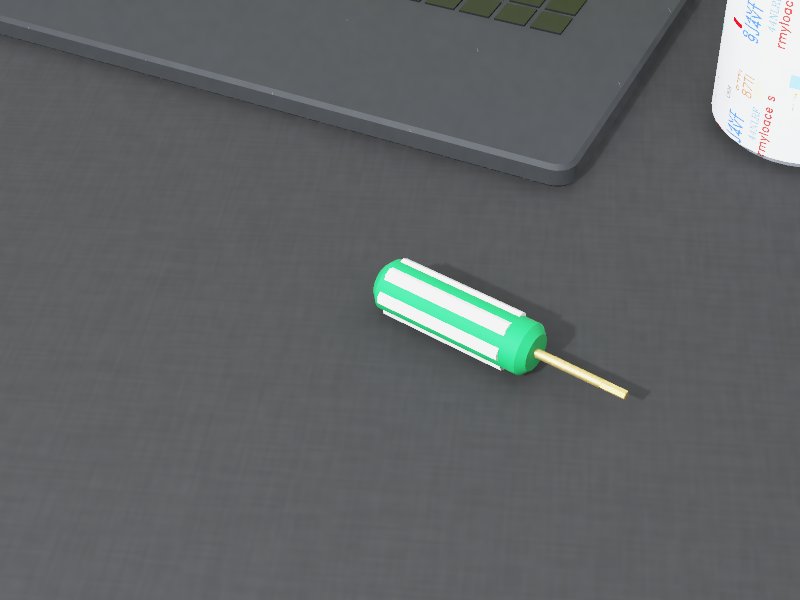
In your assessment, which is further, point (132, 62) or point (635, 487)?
point (132, 62)

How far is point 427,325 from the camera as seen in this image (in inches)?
19.40

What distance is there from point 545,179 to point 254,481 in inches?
7.71

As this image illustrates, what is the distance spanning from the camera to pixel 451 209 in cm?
56.2

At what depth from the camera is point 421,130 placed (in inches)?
23.04

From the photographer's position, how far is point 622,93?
60.3 centimetres

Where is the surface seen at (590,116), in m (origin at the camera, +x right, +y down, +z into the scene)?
(0.085, -0.082, 0.588)

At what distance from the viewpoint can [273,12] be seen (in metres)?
0.662

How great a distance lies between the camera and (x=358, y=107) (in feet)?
1.964

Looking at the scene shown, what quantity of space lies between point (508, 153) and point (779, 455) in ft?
0.602

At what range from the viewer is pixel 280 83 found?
0.615m

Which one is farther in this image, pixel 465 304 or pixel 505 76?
pixel 505 76

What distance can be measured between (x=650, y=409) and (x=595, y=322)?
1.89 inches

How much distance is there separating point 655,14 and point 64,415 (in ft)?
1.150

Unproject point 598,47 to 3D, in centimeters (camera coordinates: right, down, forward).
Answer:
(9.4, -12.0, 62.9)

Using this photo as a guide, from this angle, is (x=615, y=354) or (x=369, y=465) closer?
(x=369, y=465)

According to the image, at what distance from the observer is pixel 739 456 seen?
17.99 inches
